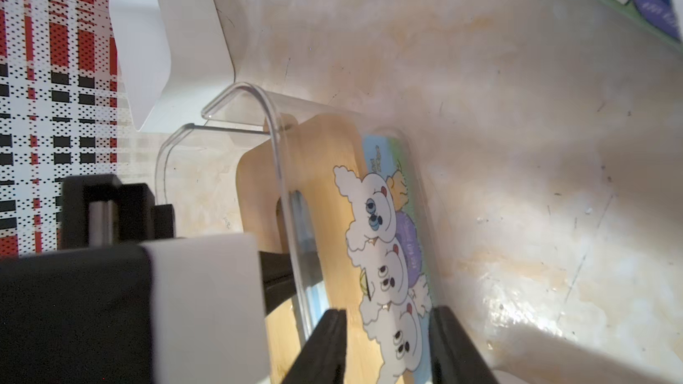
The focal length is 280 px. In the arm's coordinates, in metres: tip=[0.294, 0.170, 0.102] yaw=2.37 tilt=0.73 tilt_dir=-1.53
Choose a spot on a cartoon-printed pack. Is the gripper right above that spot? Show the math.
Cartoon-printed pack: at (387, 254)
Going straight down, the gripper lands at: (468, 259)
Error right in the image ≈ -0.021 m
Error up in the image ≈ 0.013 m
Image right, in the arm's axes = (cos(yaw), sin(yaw)) = (cos(2.37), sin(2.37)) = (-0.717, 0.697)
Image up, in the arm's axes = (-sin(yaw), cos(yaw)) = (-0.697, -0.717)
Move = error right × image right + error up × image up = -0.021 × (-0.717, 0.697) + 0.013 × (-0.697, -0.717) = (0.006, -0.024) m
Target = tip + move = (0.294, 0.170) + (0.006, -0.024) = (0.300, 0.146) m
Distance to move = √(0.006² + (-0.024)²) = 0.025 m
Lined up (within 0.02 m)? 0.025 ≥ 0.02, so no
